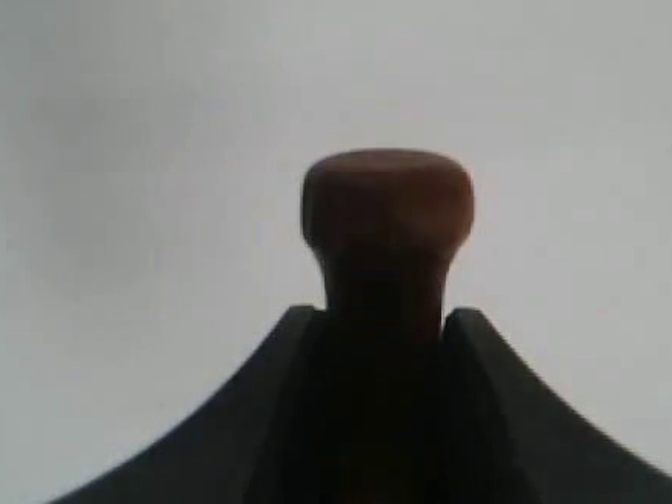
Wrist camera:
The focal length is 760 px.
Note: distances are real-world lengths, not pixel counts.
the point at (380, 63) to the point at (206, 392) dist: 0.135 m
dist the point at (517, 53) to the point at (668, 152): 0.078 m
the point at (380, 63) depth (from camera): 0.285 m
